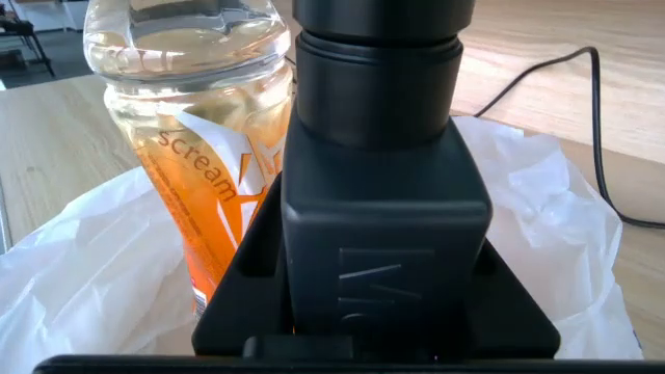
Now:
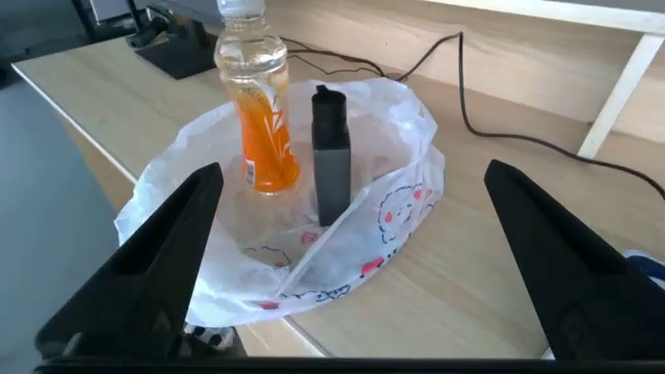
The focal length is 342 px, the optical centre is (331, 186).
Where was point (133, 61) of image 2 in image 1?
hidden
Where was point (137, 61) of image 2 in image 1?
hidden
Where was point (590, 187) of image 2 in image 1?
out of view
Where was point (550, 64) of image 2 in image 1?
out of view
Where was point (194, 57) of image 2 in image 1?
hidden
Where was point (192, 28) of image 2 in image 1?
hidden
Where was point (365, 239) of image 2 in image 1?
out of view
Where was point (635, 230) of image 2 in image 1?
out of view
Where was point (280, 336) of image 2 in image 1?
out of view
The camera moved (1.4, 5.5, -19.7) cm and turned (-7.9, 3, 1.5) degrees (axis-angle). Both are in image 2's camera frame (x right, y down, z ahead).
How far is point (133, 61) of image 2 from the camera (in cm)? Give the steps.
Same point in image 1: hidden, so can't triangulate
Estimated depth ≈ 73.1 cm
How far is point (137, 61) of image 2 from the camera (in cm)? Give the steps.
Same point in image 1: hidden, so can't triangulate
Estimated depth ≈ 73.0 cm
